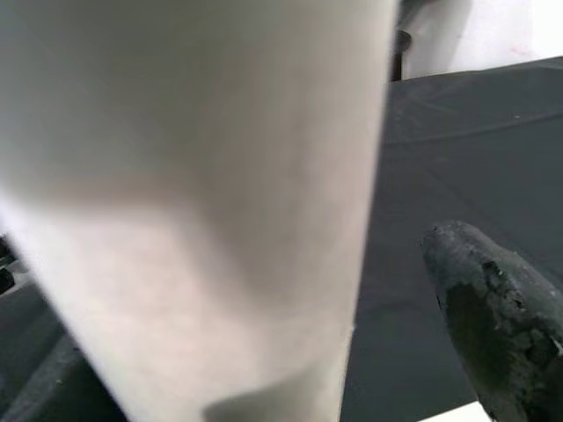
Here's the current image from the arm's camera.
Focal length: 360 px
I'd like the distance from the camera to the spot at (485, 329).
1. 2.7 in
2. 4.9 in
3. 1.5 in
1. 2.7 in

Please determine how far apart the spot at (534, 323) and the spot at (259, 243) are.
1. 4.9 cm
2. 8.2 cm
1. 4.9 cm

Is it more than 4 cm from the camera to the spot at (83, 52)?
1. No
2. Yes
2. Yes

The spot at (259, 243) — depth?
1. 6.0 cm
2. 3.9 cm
1. 6.0 cm

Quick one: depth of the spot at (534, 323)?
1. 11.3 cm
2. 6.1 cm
2. 6.1 cm

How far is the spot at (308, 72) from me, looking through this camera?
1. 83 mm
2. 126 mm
1. 83 mm

